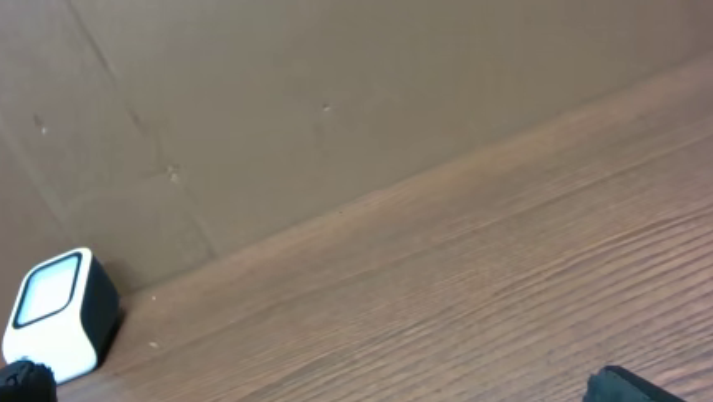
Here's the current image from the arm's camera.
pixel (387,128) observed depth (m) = 0.62
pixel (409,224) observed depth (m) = 0.54
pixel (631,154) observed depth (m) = 0.50
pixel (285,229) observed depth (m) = 0.65
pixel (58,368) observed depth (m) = 0.52
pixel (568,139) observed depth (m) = 0.57
